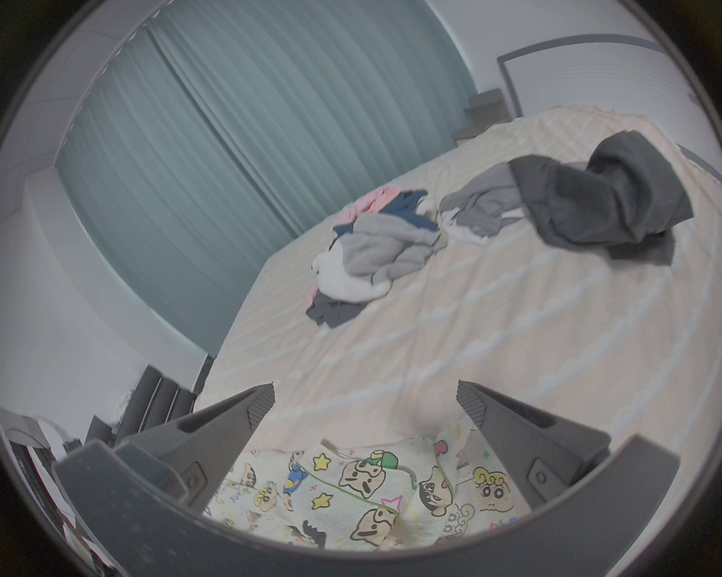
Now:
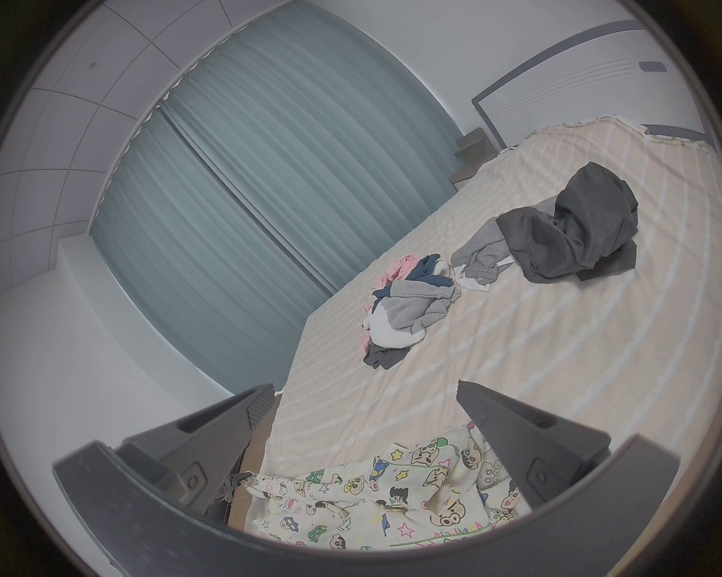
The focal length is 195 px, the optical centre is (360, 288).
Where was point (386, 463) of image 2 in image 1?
[304, 473]
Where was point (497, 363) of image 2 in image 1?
[491, 348]
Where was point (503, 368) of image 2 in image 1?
[500, 357]
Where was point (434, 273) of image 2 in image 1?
[417, 212]
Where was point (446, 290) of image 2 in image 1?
[428, 234]
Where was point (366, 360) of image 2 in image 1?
[309, 312]
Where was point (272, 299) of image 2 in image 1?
[230, 235]
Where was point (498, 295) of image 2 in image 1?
[498, 253]
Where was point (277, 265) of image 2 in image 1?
[240, 196]
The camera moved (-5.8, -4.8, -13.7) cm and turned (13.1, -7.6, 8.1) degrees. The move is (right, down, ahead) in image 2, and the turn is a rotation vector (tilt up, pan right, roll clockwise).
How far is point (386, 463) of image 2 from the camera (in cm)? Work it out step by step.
In image 1: (304, 473)
Lens distortion: too large to triangulate
Depth ≈ 26.5 cm
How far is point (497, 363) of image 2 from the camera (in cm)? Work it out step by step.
In image 1: (491, 348)
Lens distortion: too large to triangulate
Depth ≈ 29.1 cm
